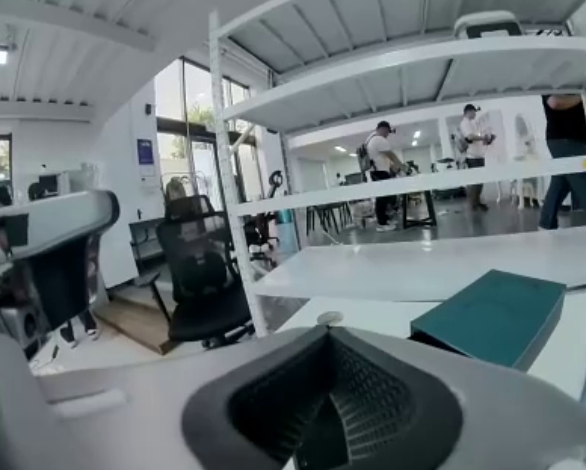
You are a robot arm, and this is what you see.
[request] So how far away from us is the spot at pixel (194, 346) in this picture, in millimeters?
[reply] 1788 millimeters
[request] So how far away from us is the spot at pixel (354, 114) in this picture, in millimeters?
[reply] 1151 millimeters
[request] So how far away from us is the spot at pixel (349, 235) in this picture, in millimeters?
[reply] 3127 millimeters
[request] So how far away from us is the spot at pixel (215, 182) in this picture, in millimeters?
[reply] 5278 millimeters
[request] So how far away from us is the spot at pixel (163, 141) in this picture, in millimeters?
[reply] 4010 millimeters
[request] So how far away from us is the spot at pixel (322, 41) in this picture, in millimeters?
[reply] 976 millimeters
